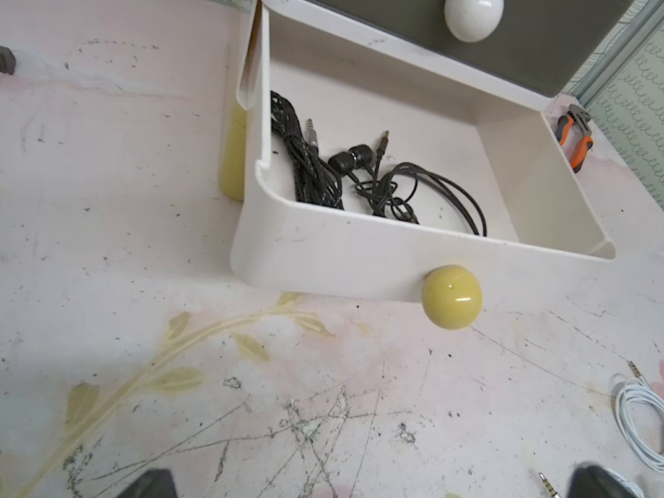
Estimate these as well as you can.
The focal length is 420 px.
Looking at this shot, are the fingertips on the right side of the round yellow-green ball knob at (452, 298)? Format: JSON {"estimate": false}
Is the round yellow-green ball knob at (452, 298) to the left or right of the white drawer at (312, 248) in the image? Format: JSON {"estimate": "right"}
